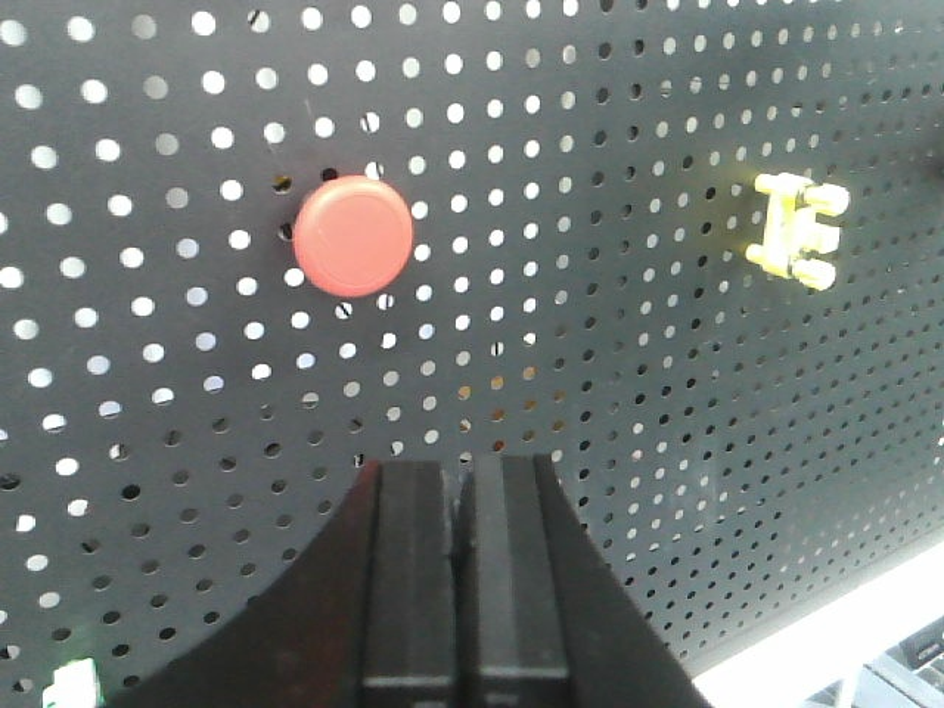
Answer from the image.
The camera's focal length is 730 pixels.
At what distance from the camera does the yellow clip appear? around 30.7 centimetres
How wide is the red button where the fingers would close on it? around 3.9 centimetres
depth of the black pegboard around 33.2 centimetres
